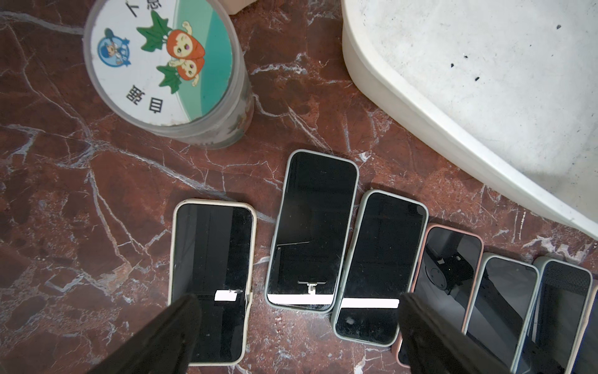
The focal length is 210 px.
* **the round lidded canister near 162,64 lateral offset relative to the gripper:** 0.076 m to the left
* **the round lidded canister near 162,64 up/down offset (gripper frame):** 0.092 m up
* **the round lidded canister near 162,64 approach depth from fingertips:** 0.072 m
